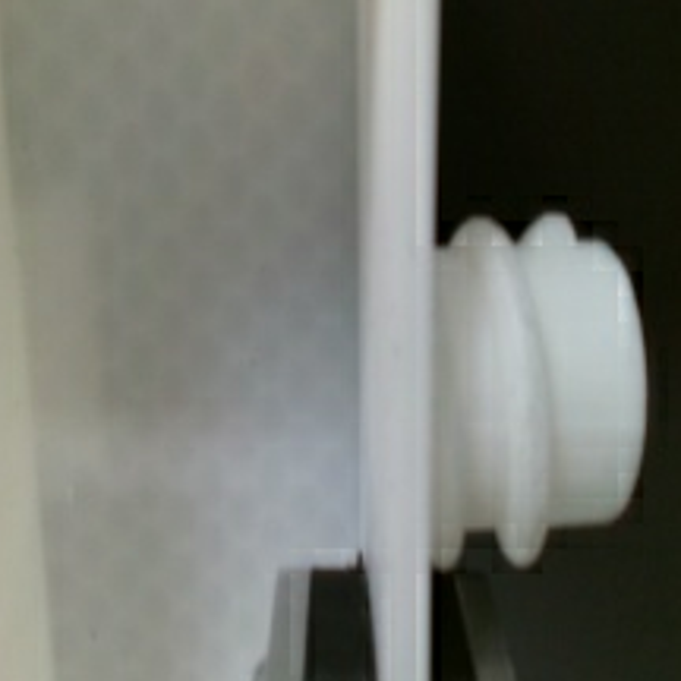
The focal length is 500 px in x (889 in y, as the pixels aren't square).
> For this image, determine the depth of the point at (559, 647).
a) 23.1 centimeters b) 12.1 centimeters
b)
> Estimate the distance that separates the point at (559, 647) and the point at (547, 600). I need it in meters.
0.008 meters
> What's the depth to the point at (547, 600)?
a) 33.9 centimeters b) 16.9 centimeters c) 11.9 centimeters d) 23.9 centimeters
c)
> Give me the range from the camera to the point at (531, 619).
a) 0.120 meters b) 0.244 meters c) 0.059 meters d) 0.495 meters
a)
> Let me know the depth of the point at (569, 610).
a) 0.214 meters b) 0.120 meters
b)
